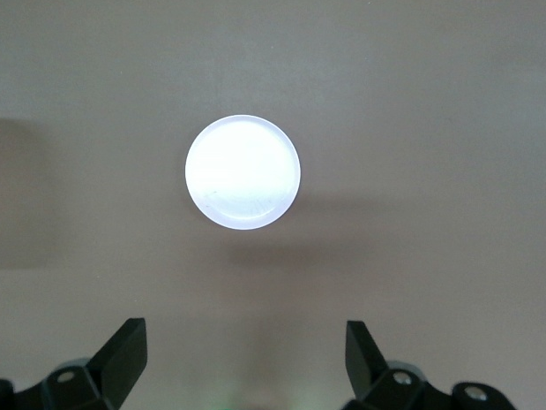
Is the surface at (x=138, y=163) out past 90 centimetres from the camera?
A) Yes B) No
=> B
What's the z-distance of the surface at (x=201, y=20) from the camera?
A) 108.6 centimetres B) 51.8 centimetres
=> B
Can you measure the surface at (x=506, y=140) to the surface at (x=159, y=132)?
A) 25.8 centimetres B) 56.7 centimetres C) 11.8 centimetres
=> B
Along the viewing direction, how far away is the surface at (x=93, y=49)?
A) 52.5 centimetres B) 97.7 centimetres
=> A
